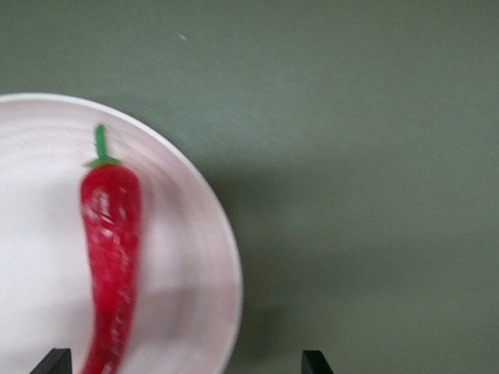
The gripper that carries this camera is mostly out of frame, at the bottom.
left/right distance from the fingertips to the red chili pepper 3.9 cm left.
What is the up/down distance the TCP must travel in the tool frame to align with the red chili pepper? 3.3 cm up.
How far must you still advance to be level with the red chili pepper? Around 2.7 cm.
